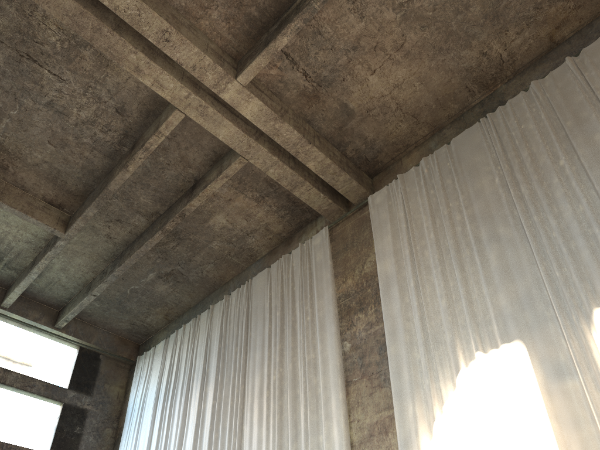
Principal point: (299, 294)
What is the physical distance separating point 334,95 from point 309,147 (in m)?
1.00

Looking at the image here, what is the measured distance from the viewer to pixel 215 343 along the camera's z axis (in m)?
12.2

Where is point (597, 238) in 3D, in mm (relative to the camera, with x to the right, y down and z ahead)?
(3732, -708, 6462)

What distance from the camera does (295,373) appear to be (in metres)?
9.63

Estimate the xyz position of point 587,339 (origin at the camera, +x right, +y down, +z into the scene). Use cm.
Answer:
(334, 52, 597)

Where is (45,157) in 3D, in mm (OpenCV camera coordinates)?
(-5077, -2733, 10292)

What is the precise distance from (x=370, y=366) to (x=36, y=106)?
25.0 feet

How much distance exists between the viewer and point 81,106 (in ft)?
30.8

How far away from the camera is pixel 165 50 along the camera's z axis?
802 centimetres

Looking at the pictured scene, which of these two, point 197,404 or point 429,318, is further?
point 197,404

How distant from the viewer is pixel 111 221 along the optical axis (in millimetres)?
11708

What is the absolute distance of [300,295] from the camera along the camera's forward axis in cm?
1049

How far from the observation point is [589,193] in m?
6.86

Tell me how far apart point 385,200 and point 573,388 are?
513 centimetres

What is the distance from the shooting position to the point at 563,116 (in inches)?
301

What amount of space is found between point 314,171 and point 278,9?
2.87m

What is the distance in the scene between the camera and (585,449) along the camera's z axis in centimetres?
552

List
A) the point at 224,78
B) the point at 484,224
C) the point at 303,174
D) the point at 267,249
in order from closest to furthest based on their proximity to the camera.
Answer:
the point at 484,224 → the point at 224,78 → the point at 303,174 → the point at 267,249

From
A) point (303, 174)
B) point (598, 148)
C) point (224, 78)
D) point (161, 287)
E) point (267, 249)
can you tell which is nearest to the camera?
point (598, 148)

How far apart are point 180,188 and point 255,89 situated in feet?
10.1

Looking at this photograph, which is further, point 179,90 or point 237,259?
point 237,259

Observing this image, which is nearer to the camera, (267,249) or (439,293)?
(439,293)

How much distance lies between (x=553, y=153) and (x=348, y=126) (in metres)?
3.76
